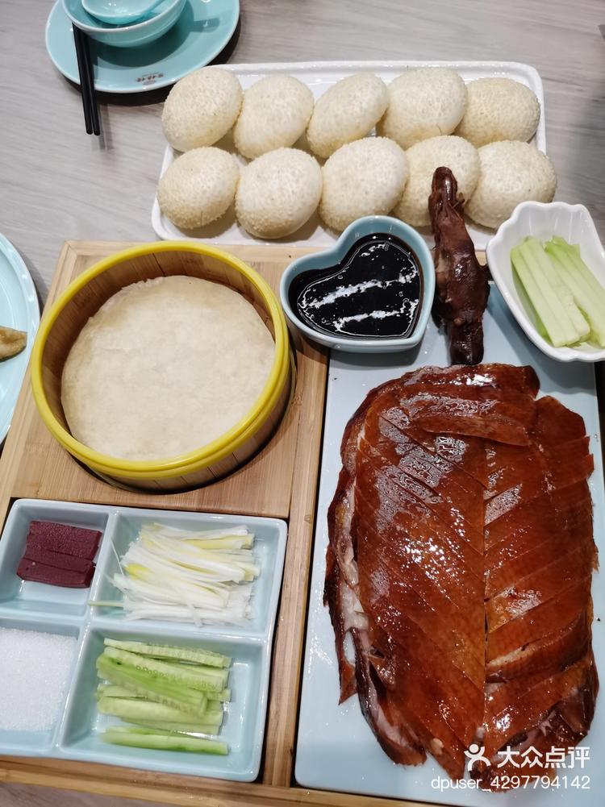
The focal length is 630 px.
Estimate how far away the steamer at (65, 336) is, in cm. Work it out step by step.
Opposite edges: (29, 366), (294, 366)
Physical span: about 18.9 cm
Apparent span = 294 - 29 = 265 px
Depth = focal length * physical span / apparent span = 630 * 18.9 / 265 = 44.9 cm
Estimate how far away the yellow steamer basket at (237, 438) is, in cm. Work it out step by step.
Opposite edges: (30, 362), (294, 364)
Physical span: about 18.9 cm
Apparent span = sqrt((294 - 30)^2 + (364 - 362)^2) = 264 px
Depth = focal length * physical span / apparent span = 630 * 18.9 / 264 = 45.1 cm
